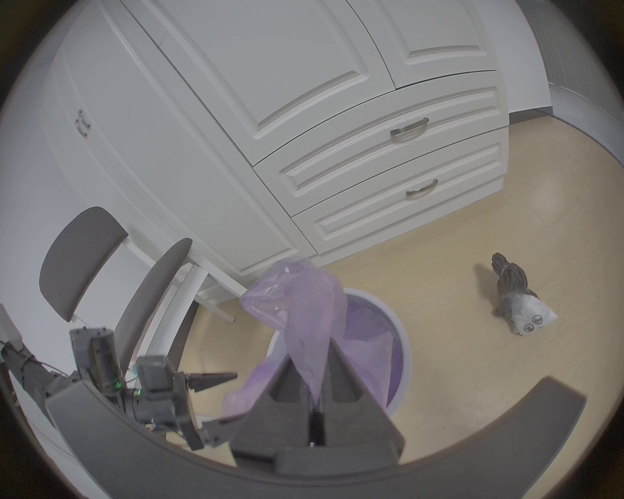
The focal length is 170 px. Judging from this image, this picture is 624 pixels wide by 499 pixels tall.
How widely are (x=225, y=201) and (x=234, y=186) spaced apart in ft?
0.200

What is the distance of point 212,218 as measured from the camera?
49.2cm

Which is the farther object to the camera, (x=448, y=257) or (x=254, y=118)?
(x=448, y=257)

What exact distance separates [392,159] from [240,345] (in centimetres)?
85.4

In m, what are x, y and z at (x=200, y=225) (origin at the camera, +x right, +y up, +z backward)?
(-0.380, 0.084, -0.508)

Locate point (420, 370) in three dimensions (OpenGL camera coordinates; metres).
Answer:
(0.251, -0.278, -0.294)

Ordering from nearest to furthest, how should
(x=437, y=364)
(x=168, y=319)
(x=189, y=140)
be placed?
(x=168, y=319) < (x=437, y=364) < (x=189, y=140)

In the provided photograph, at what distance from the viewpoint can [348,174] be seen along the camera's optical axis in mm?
413

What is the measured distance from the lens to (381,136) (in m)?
0.339

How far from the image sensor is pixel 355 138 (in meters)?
0.347

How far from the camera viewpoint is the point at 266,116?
0.310 metres

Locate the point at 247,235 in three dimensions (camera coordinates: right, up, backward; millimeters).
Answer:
(-217, 50, -545)

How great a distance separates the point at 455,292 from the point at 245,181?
63.8 centimetres

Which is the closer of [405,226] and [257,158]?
[257,158]

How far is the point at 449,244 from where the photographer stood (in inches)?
17.45

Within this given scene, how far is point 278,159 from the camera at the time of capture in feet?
1.252

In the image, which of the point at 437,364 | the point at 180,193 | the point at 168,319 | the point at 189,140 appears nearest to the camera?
the point at 168,319

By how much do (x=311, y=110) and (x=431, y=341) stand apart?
60.3 centimetres

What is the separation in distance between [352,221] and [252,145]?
358 mm

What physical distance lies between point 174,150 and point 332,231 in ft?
1.745

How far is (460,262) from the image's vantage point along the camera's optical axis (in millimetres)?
391

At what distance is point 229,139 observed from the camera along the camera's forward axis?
1.109 feet

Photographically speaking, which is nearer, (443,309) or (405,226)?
(443,309)
